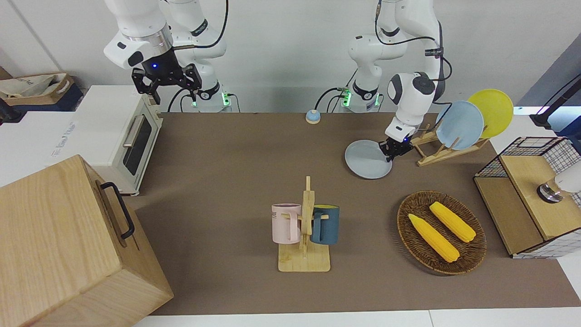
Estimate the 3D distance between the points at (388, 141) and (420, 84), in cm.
24.2
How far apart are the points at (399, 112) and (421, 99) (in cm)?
9.5
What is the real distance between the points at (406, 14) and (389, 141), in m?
0.405
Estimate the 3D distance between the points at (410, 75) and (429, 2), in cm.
20.9
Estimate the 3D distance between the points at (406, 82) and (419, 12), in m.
0.203
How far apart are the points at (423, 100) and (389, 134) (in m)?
0.148
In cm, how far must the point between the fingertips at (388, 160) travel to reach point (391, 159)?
2.2
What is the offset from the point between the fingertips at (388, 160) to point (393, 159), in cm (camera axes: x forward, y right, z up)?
-2.1, 1.0, 0.3
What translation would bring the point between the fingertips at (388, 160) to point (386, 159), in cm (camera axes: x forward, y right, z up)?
-1.9, -1.4, 0.5
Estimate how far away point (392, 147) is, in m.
1.026
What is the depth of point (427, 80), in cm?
83.6
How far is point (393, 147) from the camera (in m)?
1.019
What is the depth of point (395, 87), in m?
0.903
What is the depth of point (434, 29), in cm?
86.0
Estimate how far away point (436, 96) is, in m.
0.924
